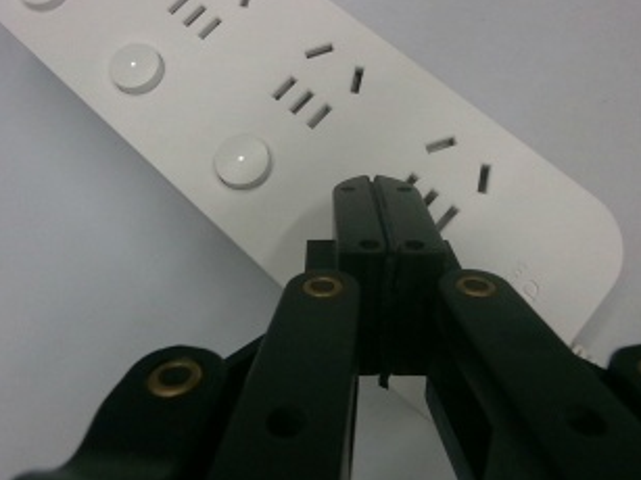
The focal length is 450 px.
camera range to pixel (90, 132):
6.3 in
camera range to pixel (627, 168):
5.5 in
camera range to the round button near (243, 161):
4.5 in
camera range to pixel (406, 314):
3.2 in
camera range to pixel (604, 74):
5.8 in
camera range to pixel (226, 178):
4.5 in
